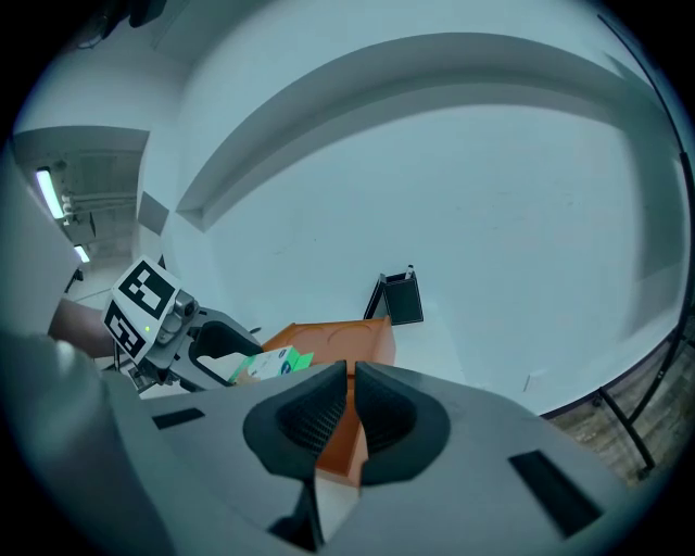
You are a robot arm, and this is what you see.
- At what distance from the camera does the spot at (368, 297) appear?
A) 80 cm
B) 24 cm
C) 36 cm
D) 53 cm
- D) 53 cm
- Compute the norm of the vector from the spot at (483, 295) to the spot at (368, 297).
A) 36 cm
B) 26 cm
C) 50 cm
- A) 36 cm
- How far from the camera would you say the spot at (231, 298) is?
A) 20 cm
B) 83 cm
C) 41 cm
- B) 83 cm
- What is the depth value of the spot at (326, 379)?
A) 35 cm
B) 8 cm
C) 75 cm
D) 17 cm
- B) 8 cm
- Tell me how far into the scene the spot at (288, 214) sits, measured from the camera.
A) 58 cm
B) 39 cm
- A) 58 cm
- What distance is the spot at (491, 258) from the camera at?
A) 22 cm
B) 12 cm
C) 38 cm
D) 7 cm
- C) 38 cm
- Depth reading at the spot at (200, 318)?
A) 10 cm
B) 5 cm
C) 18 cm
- C) 18 cm
